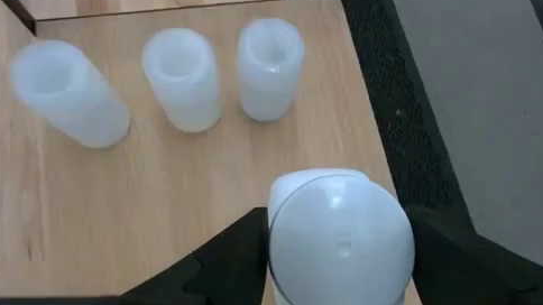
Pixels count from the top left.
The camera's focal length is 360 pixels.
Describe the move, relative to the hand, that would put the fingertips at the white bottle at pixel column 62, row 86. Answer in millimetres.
112 to the left, then 32 up, then 57 forward
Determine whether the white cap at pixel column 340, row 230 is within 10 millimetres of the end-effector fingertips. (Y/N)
N.
